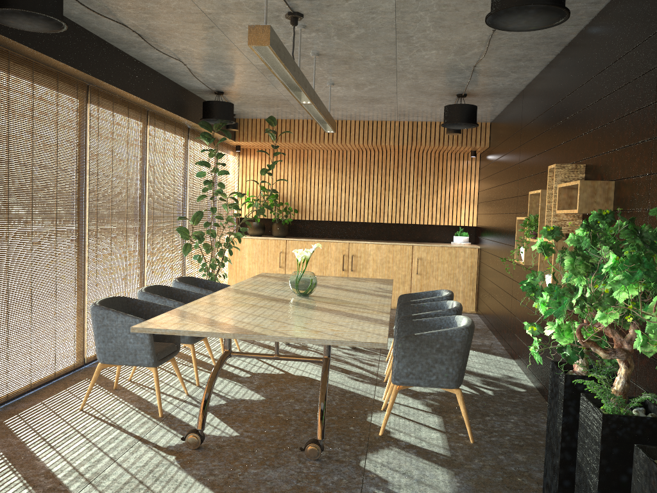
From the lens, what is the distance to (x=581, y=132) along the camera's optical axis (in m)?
4.92

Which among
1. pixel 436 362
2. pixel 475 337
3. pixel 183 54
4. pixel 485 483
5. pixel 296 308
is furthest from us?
pixel 475 337

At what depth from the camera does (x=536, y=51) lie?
226 inches

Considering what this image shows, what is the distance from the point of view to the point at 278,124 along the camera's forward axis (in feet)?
34.5

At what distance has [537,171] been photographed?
21.2 feet

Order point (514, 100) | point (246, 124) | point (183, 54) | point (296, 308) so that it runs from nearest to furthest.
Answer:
point (296, 308), point (183, 54), point (514, 100), point (246, 124)

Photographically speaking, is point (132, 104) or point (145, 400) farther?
point (132, 104)

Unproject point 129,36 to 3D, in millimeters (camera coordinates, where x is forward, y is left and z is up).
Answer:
(5764, 2018, 2122)

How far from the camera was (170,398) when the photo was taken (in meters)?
5.34

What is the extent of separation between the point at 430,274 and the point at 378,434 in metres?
6.46

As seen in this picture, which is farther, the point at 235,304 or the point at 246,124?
the point at 246,124

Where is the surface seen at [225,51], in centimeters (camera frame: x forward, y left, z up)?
(617, 112, 211)

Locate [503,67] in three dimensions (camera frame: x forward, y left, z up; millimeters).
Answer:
(6410, -1977, 2013)

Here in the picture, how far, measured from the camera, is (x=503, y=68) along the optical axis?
644 centimetres

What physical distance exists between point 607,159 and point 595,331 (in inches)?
72.4

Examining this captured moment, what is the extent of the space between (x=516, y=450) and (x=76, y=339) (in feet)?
14.7

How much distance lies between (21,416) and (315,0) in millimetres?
4201

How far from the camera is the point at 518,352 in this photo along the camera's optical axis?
7.01 metres

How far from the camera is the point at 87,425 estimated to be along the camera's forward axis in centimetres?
460

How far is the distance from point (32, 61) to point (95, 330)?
2.50 meters

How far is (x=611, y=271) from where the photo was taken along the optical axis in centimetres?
231

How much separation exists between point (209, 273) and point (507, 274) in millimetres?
4630

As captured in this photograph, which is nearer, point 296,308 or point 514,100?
point 296,308
